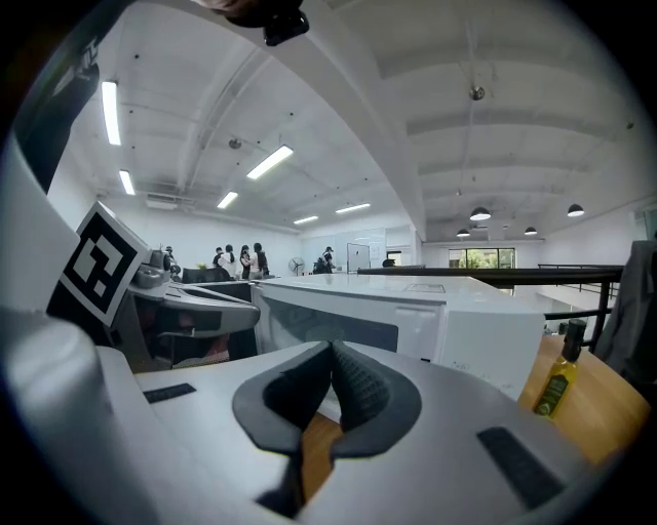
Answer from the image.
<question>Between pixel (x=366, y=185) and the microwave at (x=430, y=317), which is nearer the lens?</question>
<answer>The microwave at (x=430, y=317) is in front.</answer>
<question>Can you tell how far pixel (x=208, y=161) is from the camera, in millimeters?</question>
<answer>2773 millimeters from the camera.</answer>
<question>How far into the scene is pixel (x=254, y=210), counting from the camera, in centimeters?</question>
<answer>Its depth is about 541.7 centimeters.</answer>
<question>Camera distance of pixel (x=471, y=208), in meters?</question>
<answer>Around 4.379 meters.</answer>
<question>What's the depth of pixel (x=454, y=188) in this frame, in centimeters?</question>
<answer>Pixel (x=454, y=188) sits about 377.2 centimeters away.</answer>
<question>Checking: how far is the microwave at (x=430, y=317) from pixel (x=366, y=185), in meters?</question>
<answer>My estimate is 5.179 meters.</answer>
